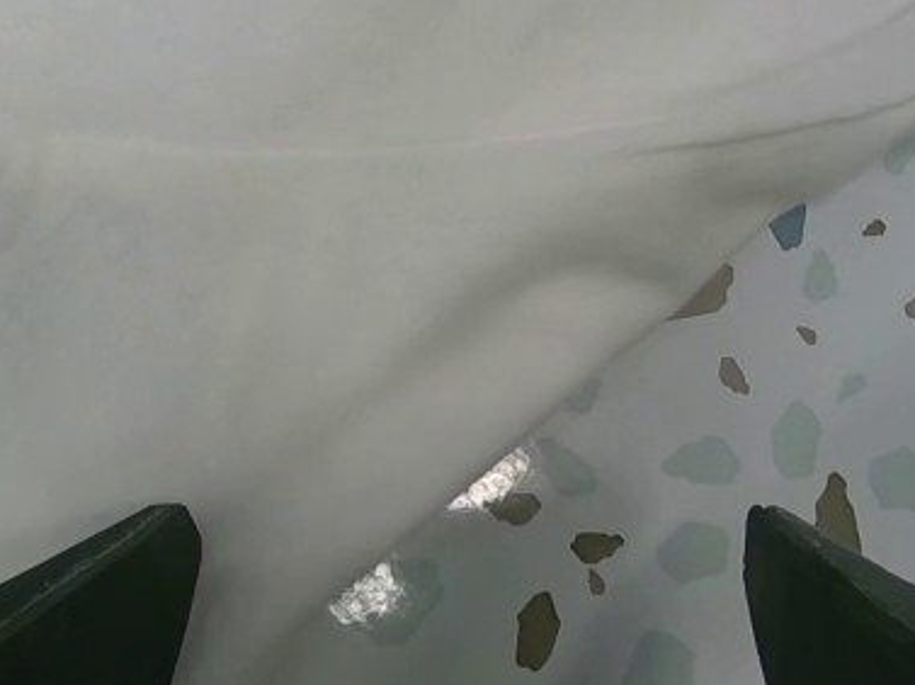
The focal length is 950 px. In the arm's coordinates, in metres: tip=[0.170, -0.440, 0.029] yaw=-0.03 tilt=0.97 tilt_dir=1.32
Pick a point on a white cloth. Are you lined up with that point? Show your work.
White cloth: pixel (343, 105)
Going straight down, the gripper lands at: (437, 523)
Error right in the picture ≈ -0.018 m
Error up in the picture ≈ 0.072 m
Picture right, in the arm's axes = (cos(yaw), sin(yaw)) = (cos(-0.03), sin(-0.03)) = (1.000, -0.030)
Picture up, in the arm's axes = (-sin(yaw), cos(yaw)) = (0.030, 1.000)
Move = error right · picture right + error up · picture up = -0.018 · (1.000, -0.030) + 0.072 · (0.030, 1.000) = (-0.016, 0.073) m
Goal = tip + move = (0.170, -0.440) + (-0.016, 0.073) = (0.154, -0.367) m
Length of the move = √((-0.016)² + 0.073²) = 0.075 m
Lined up (within 0.02 m)? 0.075 ≥ 0.02, so no
